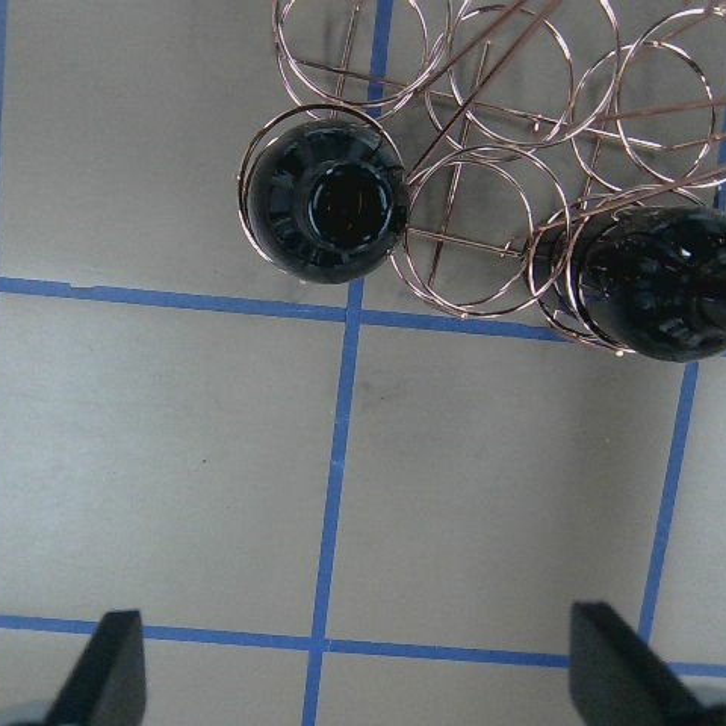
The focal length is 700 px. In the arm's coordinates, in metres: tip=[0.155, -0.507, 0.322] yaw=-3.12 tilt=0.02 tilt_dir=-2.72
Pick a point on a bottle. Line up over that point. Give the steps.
Bottle: pixel (328, 192)
Going straight down, the gripper lands at: (310, 409)
Gap right in the picture ≈ -0.001 m
Gap up in the picture ≈ 0.105 m
Picture right, in the arm's axes = (cos(yaw), sin(yaw)) = (cos(-3.12), sin(-3.12)) = (-1.000, -0.022)
Picture up, in the arm's axes = (-sin(yaw), cos(yaw)) = (0.022, -1.000)
Move = gap right · picture right + gap up · picture up = -0.001 · (-1.000, -0.022) + 0.105 · (0.022, -1.000) = (0.003, -0.105) m
Goal = tip + move = (0.155, -0.507) + (0.003, -0.105) = (0.158, -0.612) m
Distance to move = √(0.003² + (-0.105)²) = 0.105 m
Lined up to begin with (within 0.02 m)? 0.105 ≥ 0.02, so no
